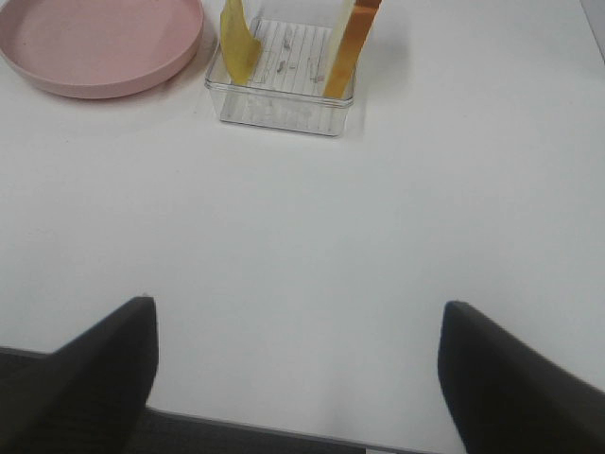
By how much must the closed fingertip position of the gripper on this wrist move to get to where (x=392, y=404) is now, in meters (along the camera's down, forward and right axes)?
(0.096, 0.192, 0.059)

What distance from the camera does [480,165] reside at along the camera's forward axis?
17.03 inches

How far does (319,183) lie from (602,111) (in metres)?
0.304

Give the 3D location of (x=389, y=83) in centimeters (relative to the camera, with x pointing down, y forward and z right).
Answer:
(-13.1, 49.0, 9.0)

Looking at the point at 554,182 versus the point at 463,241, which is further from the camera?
the point at 554,182

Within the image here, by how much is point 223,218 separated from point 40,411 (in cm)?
32.2

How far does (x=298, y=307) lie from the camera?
34.7 centimetres

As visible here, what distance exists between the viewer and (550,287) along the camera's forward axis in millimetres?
366

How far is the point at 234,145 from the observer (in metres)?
0.434

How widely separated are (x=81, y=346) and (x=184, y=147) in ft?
1.171

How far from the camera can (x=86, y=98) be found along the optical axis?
457mm

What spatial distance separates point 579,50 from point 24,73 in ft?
1.875

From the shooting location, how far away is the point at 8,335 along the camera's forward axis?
12.90 inches

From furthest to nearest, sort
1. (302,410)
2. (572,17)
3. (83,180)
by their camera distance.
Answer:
(572,17)
(83,180)
(302,410)

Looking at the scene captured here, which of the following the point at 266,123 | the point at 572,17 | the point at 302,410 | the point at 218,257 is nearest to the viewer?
the point at 302,410

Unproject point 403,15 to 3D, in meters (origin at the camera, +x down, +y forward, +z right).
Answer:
(-0.228, 0.557, 0.117)

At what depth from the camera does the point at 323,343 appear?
33.3 cm

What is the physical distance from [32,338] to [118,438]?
0.907ft

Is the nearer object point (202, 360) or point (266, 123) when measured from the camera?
point (202, 360)

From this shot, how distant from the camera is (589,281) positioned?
1.215 feet

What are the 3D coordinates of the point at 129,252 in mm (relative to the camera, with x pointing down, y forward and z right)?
(32, 367, -134)

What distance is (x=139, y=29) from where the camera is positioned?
0.505 meters

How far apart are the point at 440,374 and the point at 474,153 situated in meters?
0.355

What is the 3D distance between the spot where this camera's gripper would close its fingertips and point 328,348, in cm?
22.1

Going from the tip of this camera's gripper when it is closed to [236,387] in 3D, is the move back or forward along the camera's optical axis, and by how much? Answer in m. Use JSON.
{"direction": "forward", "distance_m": 0.194}

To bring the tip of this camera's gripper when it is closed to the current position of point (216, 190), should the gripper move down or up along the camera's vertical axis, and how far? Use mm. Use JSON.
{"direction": "up", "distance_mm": 48}
